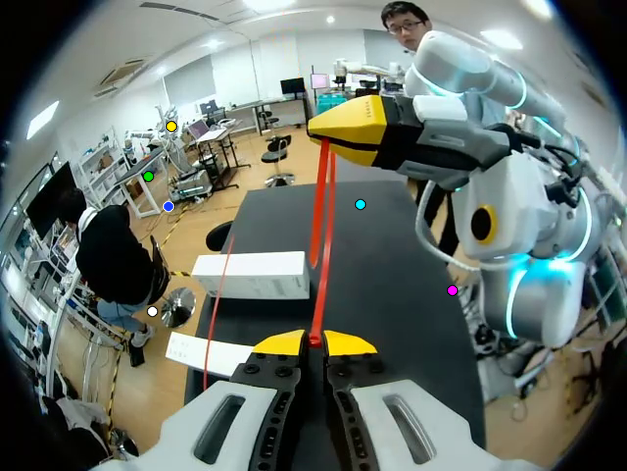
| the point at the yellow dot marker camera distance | 8.0ft. |
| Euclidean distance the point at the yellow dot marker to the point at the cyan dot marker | 11.8ft. |
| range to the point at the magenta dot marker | 1.5ft. |
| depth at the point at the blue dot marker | 8.0ft. |
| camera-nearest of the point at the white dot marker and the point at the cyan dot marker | The point at the cyan dot marker. |
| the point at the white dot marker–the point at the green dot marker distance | 13.8ft. |
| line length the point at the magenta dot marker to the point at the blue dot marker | 10.9ft. |
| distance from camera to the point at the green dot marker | 11.9ft. |
